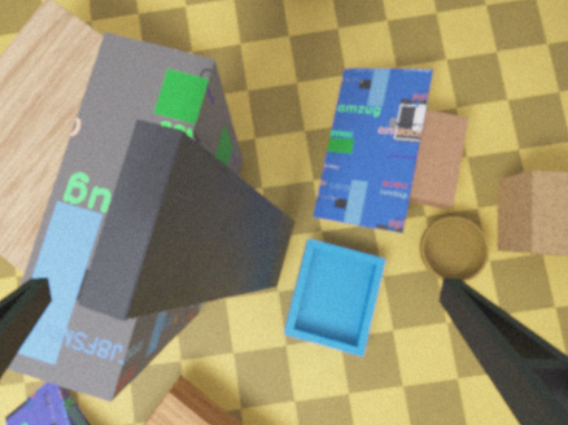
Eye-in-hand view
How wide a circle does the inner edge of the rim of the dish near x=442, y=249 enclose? ~4.8 centimetres
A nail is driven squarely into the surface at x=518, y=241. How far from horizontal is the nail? ~0 deg
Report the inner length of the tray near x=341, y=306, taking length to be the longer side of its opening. ~6.5 centimetres
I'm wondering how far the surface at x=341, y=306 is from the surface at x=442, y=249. ~9.4 centimetres
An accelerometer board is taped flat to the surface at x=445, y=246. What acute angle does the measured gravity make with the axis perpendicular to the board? ~0 deg
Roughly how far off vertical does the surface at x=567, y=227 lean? ~90 deg
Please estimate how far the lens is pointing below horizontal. ~85 deg
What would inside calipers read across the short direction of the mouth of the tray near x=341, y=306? ~5.1 centimetres
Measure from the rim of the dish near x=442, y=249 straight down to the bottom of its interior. ~1.4 centimetres
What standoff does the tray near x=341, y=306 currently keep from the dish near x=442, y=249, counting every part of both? ~2.8 centimetres
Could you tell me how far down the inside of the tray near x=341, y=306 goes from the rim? ~1.2 centimetres
